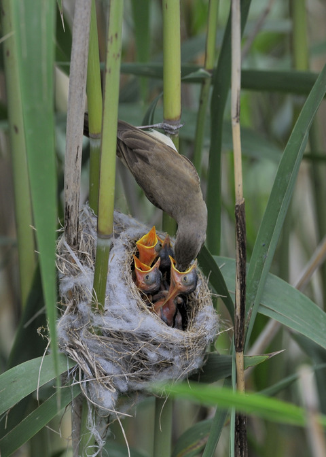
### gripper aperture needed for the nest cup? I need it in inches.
4.7 in.

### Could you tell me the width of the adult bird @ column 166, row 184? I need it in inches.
1.8 in.

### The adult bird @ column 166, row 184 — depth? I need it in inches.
24.9 in.

